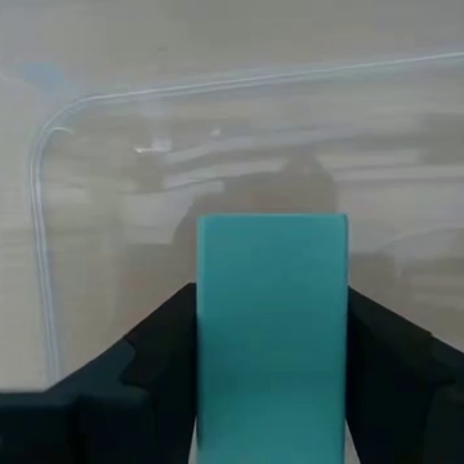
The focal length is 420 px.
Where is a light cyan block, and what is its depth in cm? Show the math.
Pixel: (271, 309)
Opposite edges: (197, 338), (346, 338)
Size in the image = 346 - 197 = 149 px
Actual size ≈ 2.9 cm
Distance = focal length · actual size / size in the image = 420 · 2.9 / 149 = 8.2 cm
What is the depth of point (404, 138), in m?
0.11
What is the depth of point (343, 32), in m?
0.11
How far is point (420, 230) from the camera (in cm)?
11.2
